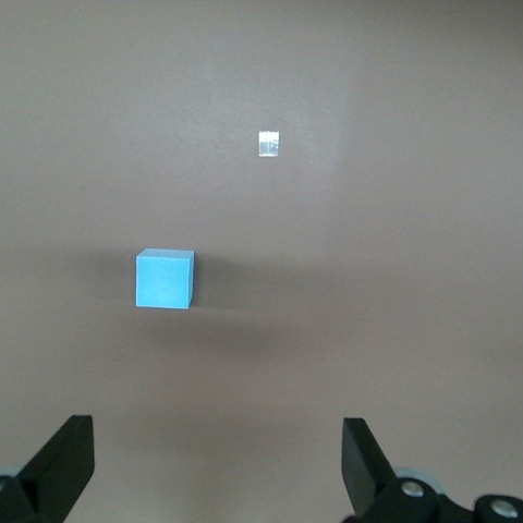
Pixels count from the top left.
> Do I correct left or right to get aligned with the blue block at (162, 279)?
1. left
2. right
1.
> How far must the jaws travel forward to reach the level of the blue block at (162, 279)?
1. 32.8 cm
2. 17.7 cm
1.
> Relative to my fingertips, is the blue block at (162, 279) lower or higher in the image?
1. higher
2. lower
1.
